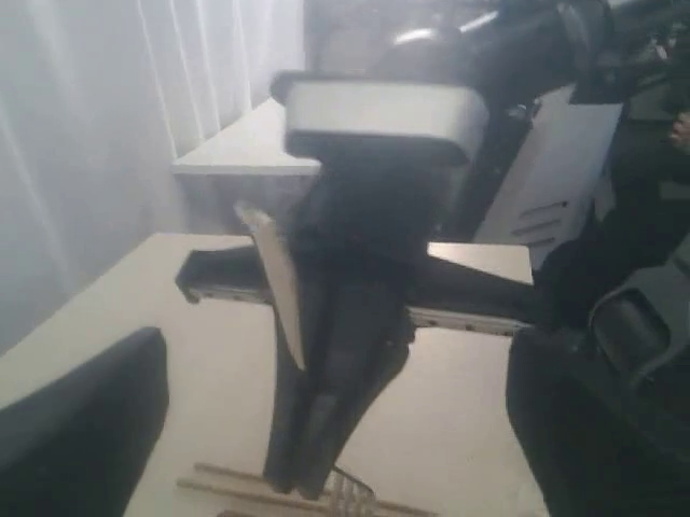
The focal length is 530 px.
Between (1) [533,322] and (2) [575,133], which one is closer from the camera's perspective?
(1) [533,322]

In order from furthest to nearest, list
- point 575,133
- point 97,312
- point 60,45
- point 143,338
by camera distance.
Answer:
point 575,133 → point 60,45 → point 97,312 → point 143,338

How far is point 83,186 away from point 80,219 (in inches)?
2.46

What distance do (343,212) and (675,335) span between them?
297 millimetres

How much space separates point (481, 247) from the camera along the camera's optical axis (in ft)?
2.99

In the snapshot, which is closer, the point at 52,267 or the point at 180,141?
the point at 52,267

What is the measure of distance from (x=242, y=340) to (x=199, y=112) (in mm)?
867

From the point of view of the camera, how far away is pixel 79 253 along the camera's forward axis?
3.386 feet

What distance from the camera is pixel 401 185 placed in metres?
0.21

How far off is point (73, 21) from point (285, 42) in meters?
0.95

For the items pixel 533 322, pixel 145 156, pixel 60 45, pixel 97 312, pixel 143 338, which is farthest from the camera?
pixel 145 156

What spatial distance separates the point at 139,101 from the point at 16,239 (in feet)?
1.35

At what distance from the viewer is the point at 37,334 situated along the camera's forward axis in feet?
2.47

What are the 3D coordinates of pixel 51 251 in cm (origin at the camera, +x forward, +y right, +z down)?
(96.9, -52.8, 3.0)

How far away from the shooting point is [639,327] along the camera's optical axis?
1.412 ft

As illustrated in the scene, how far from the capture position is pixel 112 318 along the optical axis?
77.6 cm

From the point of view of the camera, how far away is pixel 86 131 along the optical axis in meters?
1.03

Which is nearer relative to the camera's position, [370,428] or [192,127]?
[370,428]

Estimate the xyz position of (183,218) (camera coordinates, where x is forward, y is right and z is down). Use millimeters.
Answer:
(1351, -405, -43)

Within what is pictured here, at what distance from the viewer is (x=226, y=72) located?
59.52 inches

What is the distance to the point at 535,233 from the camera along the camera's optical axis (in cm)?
178.0

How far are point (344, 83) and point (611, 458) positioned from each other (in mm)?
144

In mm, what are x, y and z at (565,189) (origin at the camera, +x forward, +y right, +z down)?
(1662, 692, -143)
